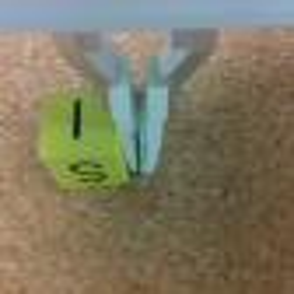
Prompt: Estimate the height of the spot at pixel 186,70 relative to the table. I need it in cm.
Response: 2.2

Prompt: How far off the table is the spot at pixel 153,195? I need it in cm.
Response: 0.0

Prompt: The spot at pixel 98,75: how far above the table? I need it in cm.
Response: 2.3

